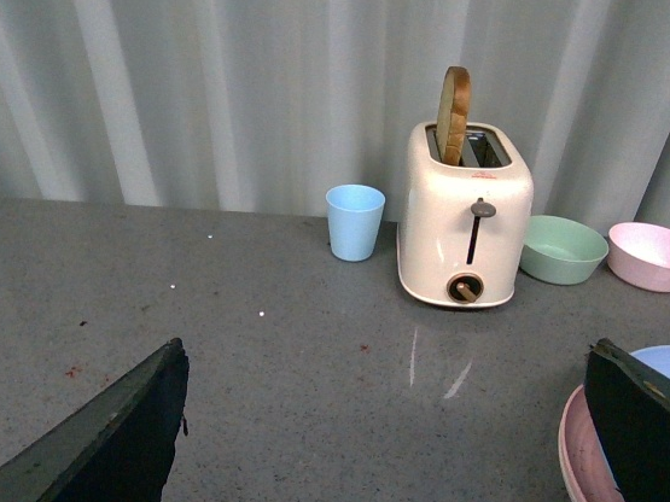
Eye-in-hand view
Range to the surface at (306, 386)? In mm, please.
456 millimeters
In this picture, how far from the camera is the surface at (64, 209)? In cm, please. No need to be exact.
76 centimeters
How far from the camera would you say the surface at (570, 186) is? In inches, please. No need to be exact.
29 inches
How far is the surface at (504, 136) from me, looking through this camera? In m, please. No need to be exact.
0.62 meters
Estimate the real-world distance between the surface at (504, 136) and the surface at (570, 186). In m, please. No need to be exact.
0.19 meters
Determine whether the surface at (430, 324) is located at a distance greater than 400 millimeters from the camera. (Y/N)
Y
